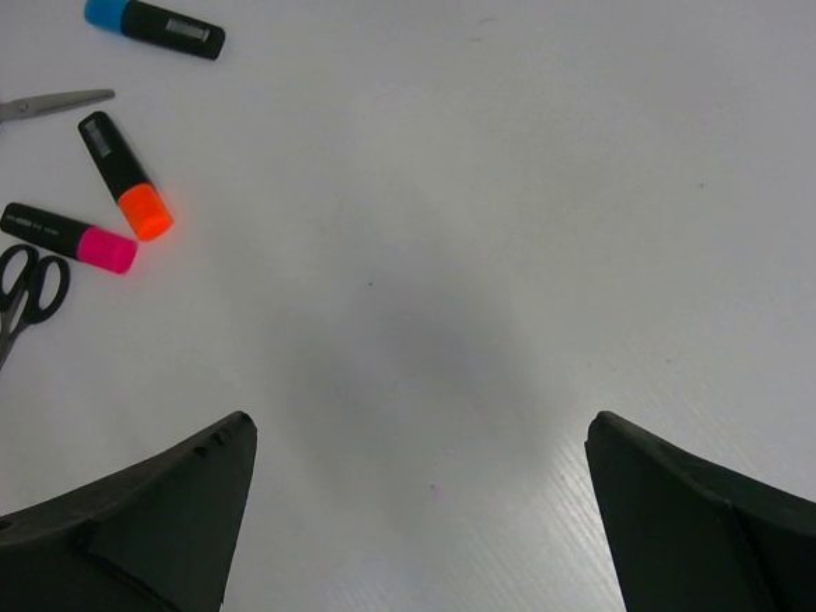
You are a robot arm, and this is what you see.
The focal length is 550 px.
Straight-line distance from the fingertips of the gripper to the pink-and-black marker @ 71,238: greater than 50 centimeters? (yes/no)
No.

Is the gap between the gripper fingertips and the orange-and-black marker @ 133,192 at most 20 centimeters, measured in a straight line? (yes/no)
No.

From the gripper's fingertips, is the blue-and-black marker @ 143,21 at most 30 centimeters away in a straight line? (yes/no)
No.

